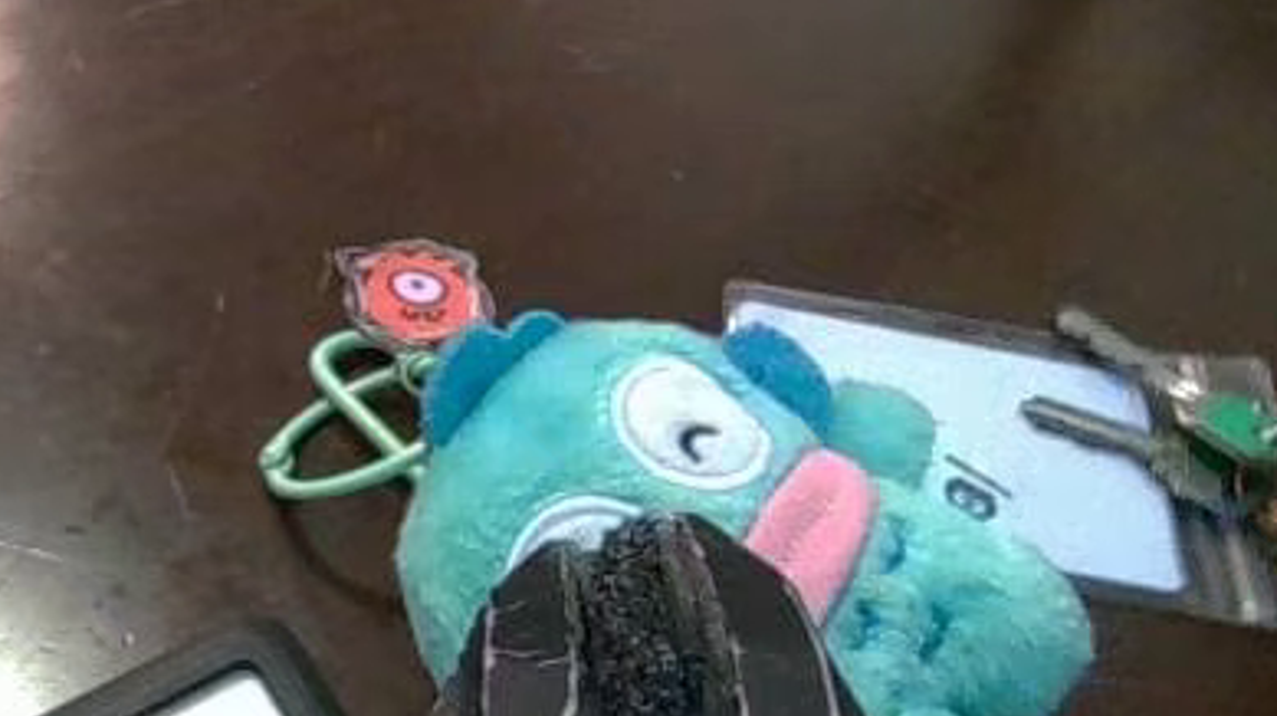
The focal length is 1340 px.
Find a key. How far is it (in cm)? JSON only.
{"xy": [1163, 451], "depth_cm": 24.2}
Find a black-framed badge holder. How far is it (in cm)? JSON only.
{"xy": [1222, 573], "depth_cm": 23.1}
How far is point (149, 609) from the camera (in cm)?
20.2
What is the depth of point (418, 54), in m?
0.297
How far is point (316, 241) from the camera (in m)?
0.256
